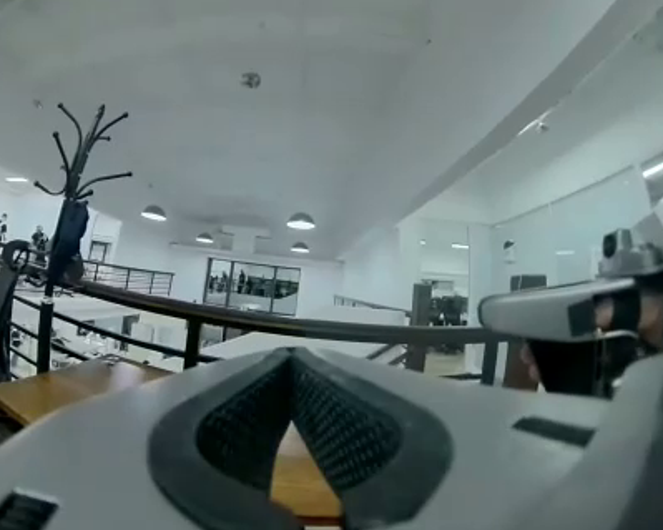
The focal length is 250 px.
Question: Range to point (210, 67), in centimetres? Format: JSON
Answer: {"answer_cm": 226.2}

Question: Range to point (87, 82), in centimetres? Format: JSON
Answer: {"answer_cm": 194.6}

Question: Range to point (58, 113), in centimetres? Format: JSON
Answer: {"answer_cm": 201.6}

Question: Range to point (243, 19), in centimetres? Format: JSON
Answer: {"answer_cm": 168.6}

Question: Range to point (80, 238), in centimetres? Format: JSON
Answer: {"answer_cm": 60.7}

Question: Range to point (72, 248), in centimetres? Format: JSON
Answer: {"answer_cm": 57.4}

